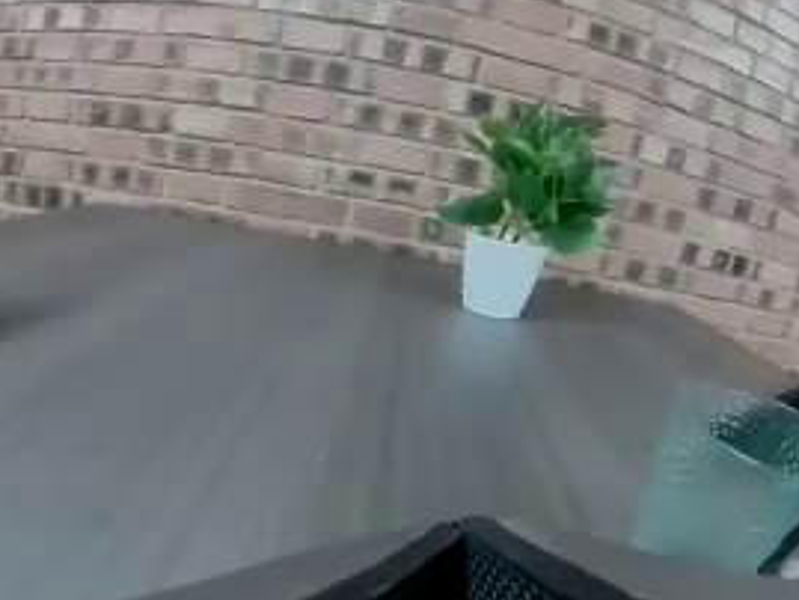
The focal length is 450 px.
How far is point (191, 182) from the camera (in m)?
0.732
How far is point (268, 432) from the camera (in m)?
0.243
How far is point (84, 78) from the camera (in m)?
0.646
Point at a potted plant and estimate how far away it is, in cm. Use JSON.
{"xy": [548, 200], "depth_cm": 50.1}
